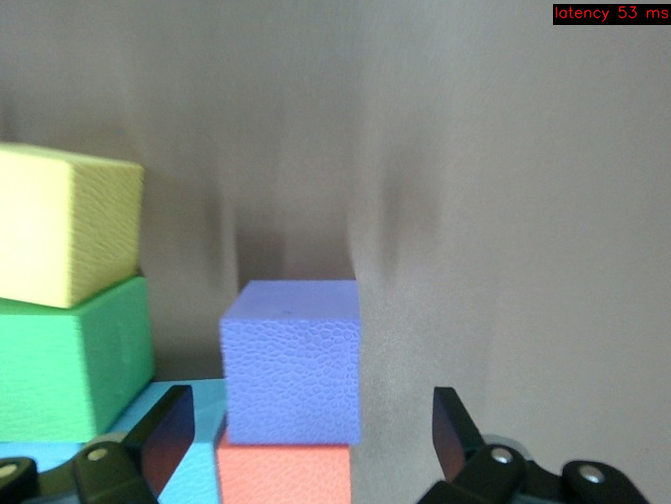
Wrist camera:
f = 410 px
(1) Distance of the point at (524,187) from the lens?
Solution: From the look of it, the point at (524,187) is 21.6 centimetres from the camera.
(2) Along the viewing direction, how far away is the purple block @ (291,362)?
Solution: From the lens, the purple block @ (291,362) is about 16.2 centimetres away.
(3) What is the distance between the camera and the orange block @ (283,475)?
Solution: The estimated depth of the orange block @ (283,475) from the camera is 17.3 centimetres.
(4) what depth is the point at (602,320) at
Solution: From where the picture was taken, the point at (602,320) is about 23.1 centimetres away.
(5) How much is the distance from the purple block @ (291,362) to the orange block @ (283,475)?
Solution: The distance of the purple block @ (291,362) from the orange block @ (283,475) is about 5.3 centimetres.
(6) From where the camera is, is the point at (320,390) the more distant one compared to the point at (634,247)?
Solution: no
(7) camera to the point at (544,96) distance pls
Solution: The picture puts the point at (544,96) at a depth of 20.6 centimetres.
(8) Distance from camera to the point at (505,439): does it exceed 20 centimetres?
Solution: yes
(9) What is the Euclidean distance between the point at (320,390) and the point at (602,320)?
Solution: Measured point to point, the point at (320,390) and the point at (602,320) are 17.3 centimetres apart.
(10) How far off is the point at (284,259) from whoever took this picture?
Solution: Looking through the camera, the point at (284,259) is about 22.5 centimetres away.
